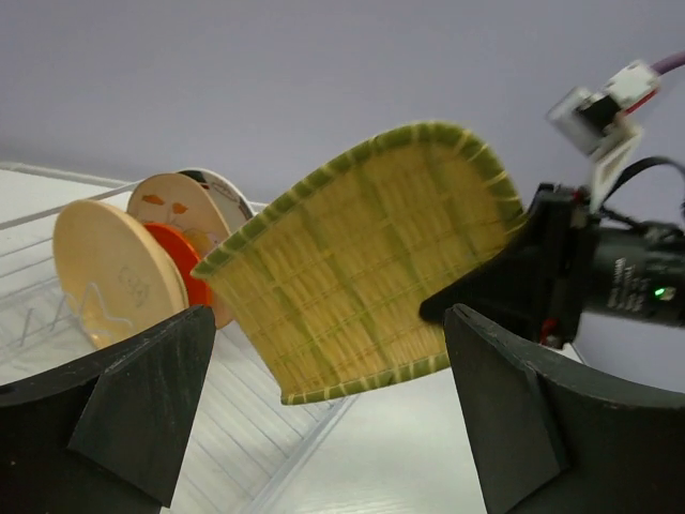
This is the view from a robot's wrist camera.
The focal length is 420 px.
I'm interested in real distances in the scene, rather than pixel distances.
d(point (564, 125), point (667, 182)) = 76.0 centimeters.
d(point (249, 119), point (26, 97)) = 31.1 centimeters.
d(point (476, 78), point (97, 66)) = 58.5 centimeters.
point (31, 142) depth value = 63.7 centimeters.
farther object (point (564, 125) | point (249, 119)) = Point (249, 119).
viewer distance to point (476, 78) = 71.0 centimeters.
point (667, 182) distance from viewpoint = 80.7 centimeters.
